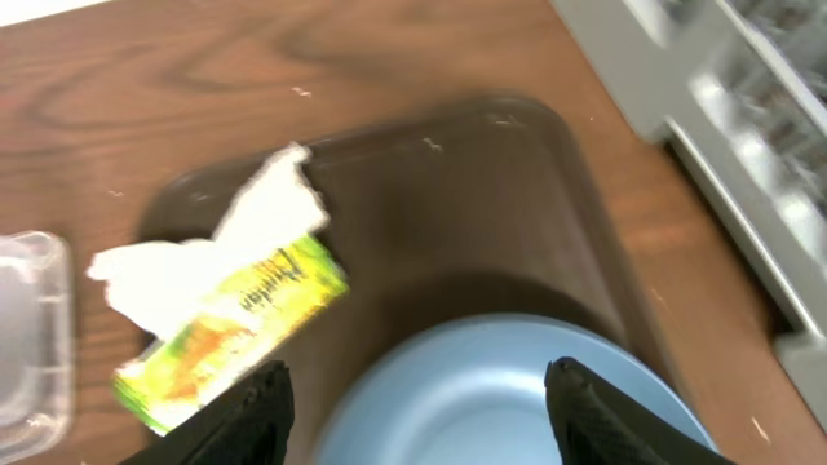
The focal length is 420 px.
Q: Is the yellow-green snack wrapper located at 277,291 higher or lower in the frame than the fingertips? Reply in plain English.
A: The yellow-green snack wrapper located at 277,291 is higher in the frame.
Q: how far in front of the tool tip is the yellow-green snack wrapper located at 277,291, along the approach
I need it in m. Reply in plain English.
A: Ignoring sideways offset, the yellow-green snack wrapper located at 277,291 is ahead of the fingertips along the gripper's pointing direction by 0.143 meters.
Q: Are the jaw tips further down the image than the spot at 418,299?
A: Yes.
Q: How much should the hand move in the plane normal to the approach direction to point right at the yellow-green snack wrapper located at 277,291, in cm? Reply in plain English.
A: To center the yellow-green snack wrapper located at 277,291 on the tool axis, the gripper moves 8.4 centimeters to the left and 7.2 centimeters down.
